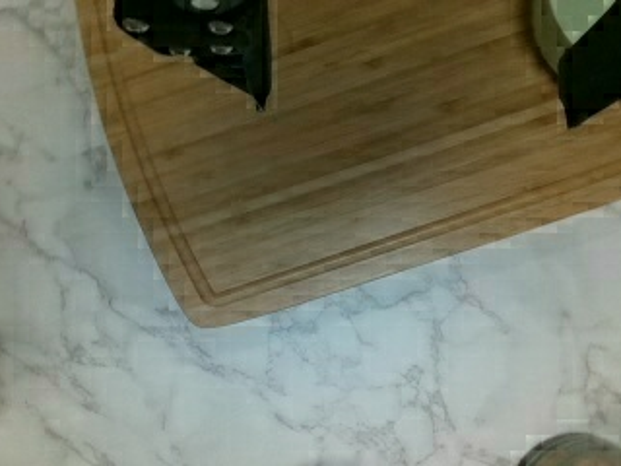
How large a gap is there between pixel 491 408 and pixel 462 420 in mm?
21

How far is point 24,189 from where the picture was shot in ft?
1.402

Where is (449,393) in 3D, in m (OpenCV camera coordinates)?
(0.094, 0.108, 0.409)

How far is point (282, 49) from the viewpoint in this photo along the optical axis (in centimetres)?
41.1

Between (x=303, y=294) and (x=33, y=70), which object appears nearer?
(x=303, y=294)

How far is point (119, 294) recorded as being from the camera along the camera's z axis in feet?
1.378

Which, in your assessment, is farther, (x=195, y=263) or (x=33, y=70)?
(x=33, y=70)

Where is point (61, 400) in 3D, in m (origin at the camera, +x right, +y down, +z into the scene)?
(-0.174, 0.117, 0.416)

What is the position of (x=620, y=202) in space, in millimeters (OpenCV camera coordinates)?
(210, -21, 414)

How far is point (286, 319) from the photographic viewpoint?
0.415 meters

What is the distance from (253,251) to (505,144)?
18.4cm

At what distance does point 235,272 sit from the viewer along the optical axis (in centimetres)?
40.2

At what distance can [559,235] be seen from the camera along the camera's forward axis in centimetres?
41.4

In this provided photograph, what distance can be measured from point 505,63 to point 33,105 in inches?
13.14

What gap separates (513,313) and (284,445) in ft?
0.589

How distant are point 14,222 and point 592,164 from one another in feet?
1.320

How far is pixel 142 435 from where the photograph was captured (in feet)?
1.355

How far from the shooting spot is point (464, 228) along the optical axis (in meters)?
0.402

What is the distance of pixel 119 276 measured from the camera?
421 millimetres

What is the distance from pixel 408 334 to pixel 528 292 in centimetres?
8.6
